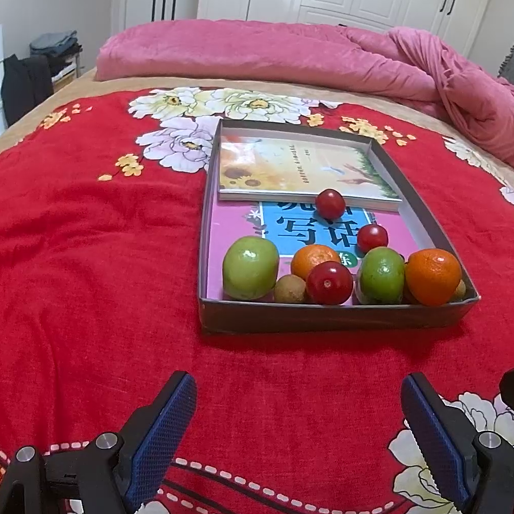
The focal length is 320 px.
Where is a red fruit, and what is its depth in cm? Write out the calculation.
Pixel: (329, 284)
Endpoints: (306, 283), (353, 283)
Size in pixels = 353 - 306 = 47 px
True size ≈ 3.1 cm
Depth = focal length * true size / size in pixels = 320 * 3.1 / 47 = 21.1 cm
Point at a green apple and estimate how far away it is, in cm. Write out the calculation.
Pixel: (252, 259)
Endpoints: (222, 268), (278, 268)
Size in pixels = 278 - 222 = 56 px
True size ≈ 3.8 cm
Depth = focal length * true size / size in pixels = 320 * 3.8 / 56 = 21.7 cm
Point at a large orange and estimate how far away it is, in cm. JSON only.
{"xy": [434, 271], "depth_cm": 20.2}
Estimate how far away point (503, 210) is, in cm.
40.4
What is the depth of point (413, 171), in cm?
41.6
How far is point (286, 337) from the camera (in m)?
0.220
